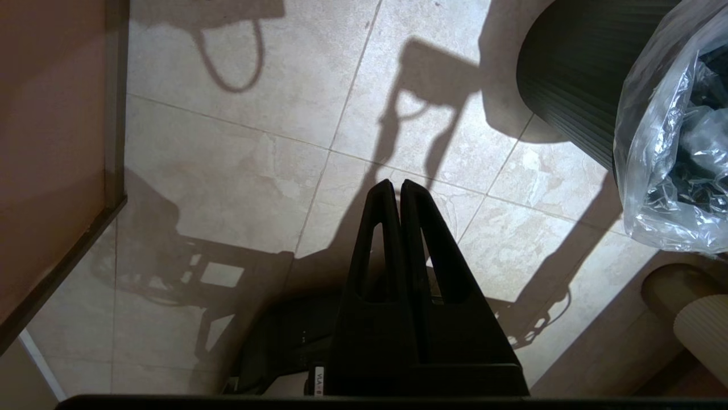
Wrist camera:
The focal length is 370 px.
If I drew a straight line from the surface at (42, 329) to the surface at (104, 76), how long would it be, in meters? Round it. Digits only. 0.58
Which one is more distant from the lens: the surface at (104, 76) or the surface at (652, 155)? surface at (104, 76)
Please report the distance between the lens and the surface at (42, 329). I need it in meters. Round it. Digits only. 0.73
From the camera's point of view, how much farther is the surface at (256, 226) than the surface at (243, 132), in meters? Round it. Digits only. 0.09
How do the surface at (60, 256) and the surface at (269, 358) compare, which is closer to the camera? surface at (60, 256)
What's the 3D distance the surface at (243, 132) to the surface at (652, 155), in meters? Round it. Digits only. 0.51
